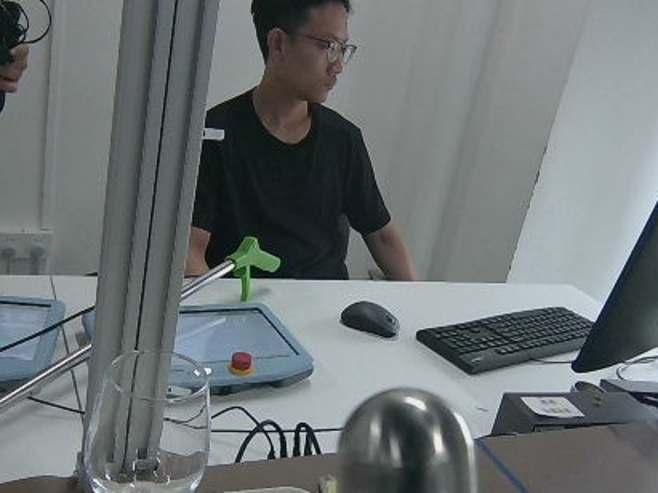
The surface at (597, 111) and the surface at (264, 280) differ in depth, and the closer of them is the surface at (264, 280).
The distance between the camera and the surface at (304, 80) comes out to 5.4 feet.
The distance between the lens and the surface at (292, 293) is 4.6 feet.
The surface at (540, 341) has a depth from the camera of 4.5 feet.
